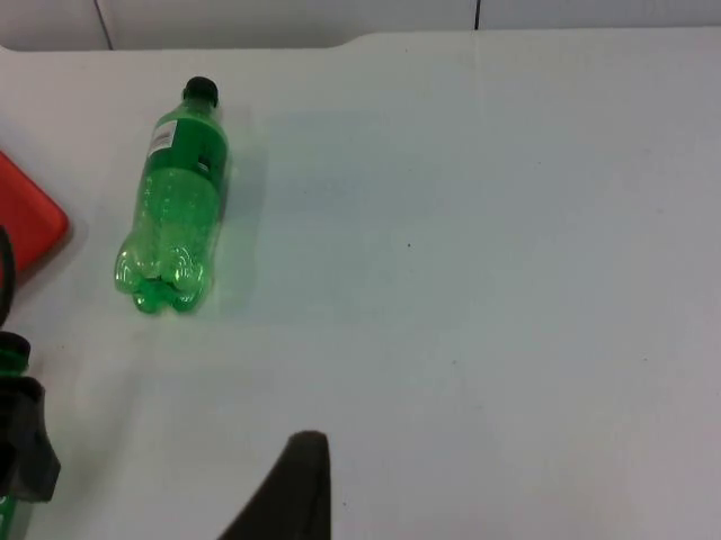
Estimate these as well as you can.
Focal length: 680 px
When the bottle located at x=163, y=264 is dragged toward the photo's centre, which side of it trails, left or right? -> left
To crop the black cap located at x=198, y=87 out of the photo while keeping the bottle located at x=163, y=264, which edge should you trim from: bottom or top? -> top
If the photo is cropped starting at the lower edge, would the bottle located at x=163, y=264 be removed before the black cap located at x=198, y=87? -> yes
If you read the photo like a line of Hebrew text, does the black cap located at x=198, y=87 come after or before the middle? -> after
